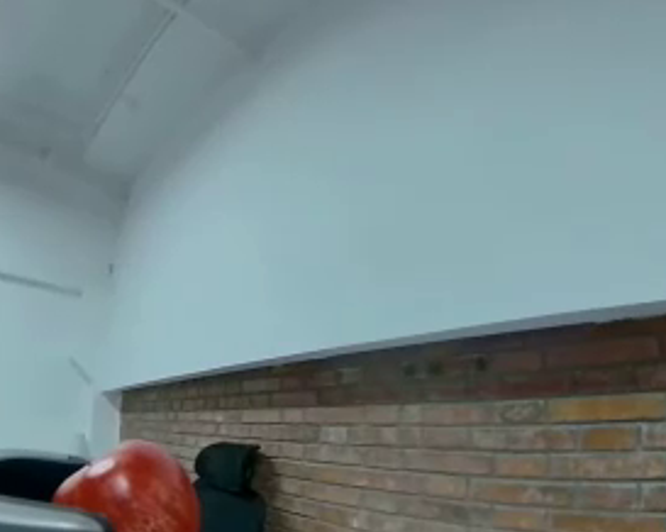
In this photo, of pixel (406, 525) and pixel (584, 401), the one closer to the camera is pixel (584, 401).
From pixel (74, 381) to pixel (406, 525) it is 2355mm.
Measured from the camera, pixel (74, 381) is 2122mm away.
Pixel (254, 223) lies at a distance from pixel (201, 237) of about 387mm.
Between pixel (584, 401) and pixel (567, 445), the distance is 93mm.
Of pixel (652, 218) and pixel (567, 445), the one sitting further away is pixel (567, 445).
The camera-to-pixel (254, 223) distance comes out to 1249mm.
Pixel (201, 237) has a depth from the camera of 1519mm.
